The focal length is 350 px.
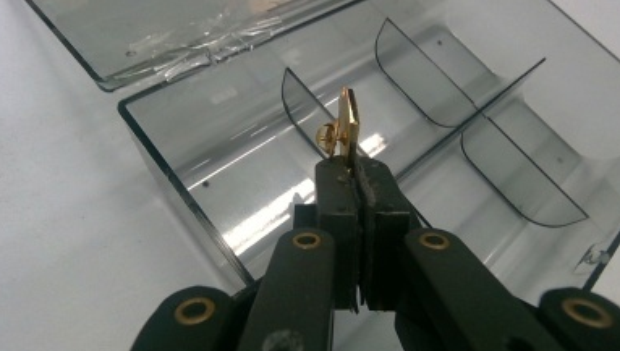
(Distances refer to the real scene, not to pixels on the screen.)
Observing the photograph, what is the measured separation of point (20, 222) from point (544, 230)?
0.698 ft

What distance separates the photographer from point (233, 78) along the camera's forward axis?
12.1 cm

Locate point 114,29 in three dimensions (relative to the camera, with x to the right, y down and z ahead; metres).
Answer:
(-0.087, -0.065, 0.157)

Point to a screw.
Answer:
(342, 126)

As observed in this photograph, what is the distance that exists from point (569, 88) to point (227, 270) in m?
0.182

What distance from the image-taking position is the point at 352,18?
0.473 feet

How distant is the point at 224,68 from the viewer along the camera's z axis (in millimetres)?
114

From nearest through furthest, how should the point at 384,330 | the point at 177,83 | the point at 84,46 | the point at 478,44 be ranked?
1. the point at 177,83
2. the point at 384,330
3. the point at 84,46
4. the point at 478,44

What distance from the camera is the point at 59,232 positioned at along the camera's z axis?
120 millimetres

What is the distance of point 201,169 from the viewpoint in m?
0.137

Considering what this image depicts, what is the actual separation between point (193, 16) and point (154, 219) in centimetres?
9.6

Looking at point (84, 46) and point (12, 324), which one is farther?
point (84, 46)

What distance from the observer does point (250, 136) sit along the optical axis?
147 mm

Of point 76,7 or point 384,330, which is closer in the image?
point 384,330

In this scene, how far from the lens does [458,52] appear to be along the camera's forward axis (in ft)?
0.658

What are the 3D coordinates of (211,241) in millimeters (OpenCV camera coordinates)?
(-34, 23, 122)

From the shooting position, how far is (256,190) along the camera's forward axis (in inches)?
5.47

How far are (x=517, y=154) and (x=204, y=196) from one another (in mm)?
141
